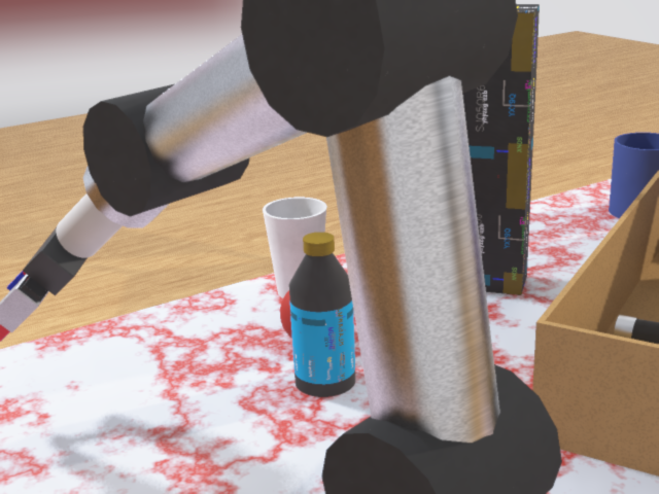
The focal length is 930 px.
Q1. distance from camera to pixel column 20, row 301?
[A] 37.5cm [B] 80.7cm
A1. [B]

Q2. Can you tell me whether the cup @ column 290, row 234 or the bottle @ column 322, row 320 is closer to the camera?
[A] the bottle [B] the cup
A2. [A]

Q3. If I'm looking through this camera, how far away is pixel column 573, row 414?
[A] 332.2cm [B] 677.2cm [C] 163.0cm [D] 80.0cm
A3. [D]

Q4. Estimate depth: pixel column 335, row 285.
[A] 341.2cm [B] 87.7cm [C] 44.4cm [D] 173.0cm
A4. [B]

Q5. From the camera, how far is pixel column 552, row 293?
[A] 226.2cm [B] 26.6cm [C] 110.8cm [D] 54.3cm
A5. [C]

